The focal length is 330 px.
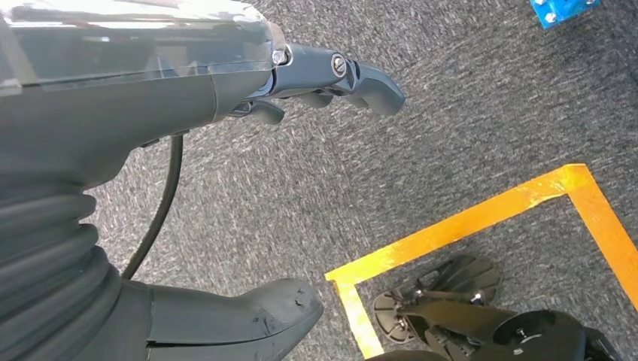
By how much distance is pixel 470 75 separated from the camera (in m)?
0.560

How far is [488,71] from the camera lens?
1.807 ft

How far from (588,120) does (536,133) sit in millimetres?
72

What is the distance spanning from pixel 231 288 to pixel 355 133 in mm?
410

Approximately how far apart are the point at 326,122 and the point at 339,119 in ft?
0.087

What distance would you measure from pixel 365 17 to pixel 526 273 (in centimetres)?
53.4

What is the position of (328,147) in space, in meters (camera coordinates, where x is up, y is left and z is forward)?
(0.070, -0.019, 0.636)

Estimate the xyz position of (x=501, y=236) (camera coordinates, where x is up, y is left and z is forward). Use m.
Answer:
(-0.088, -0.299, 0.529)

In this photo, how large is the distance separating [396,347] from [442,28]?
0.572 m

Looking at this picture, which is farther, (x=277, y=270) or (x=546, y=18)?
(x=277, y=270)

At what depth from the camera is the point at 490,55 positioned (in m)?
0.551

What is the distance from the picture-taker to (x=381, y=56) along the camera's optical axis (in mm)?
611

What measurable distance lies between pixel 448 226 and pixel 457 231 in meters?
0.016

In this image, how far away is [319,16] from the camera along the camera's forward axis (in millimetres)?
656

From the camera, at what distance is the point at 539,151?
0.519 m

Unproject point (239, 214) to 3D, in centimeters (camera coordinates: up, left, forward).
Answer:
(-6.7, 16.7, 68.9)

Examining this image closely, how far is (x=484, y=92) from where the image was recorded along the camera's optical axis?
551 millimetres

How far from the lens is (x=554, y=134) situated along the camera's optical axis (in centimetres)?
51.4

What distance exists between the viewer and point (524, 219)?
1.707 feet
